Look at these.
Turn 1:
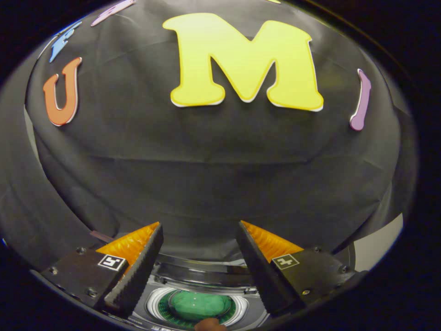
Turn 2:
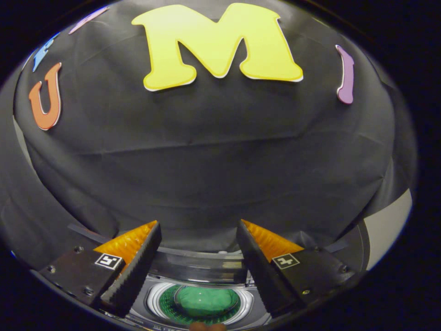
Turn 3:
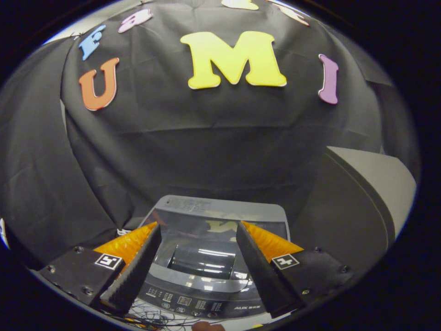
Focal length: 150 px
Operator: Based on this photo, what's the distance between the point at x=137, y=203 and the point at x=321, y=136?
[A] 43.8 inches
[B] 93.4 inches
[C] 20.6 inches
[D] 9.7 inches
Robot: [A] 43.8 inches
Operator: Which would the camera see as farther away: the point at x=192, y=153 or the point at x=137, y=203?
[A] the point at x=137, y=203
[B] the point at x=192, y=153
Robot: [A] the point at x=137, y=203
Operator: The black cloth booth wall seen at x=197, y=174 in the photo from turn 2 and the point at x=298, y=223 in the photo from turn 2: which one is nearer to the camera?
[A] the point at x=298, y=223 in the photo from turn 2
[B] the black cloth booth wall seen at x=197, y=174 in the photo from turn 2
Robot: [B] the black cloth booth wall seen at x=197, y=174 in the photo from turn 2
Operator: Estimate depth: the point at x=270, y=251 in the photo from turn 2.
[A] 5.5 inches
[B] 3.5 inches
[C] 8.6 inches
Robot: [B] 3.5 inches
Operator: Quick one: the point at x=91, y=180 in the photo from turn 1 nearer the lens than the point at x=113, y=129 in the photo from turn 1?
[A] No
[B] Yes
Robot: [A] No
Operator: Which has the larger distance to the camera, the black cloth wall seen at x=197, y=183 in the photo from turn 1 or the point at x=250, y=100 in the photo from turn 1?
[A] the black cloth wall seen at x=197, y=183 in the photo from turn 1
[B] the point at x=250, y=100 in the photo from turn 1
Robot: [A] the black cloth wall seen at x=197, y=183 in the photo from turn 1
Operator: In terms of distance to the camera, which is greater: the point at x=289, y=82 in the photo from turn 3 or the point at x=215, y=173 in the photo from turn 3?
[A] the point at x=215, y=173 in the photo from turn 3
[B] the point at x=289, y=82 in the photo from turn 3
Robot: [A] the point at x=215, y=173 in the photo from turn 3
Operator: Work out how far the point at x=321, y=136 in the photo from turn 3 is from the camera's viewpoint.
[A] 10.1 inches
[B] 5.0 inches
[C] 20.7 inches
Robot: [C] 20.7 inches
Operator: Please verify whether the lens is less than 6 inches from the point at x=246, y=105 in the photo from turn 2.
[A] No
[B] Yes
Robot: [A] No
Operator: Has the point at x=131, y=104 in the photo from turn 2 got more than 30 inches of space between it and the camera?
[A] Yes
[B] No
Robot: [B] No
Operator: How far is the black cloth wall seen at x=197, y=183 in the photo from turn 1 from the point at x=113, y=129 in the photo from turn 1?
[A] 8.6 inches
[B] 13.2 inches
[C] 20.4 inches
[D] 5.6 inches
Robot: [B] 13.2 inches
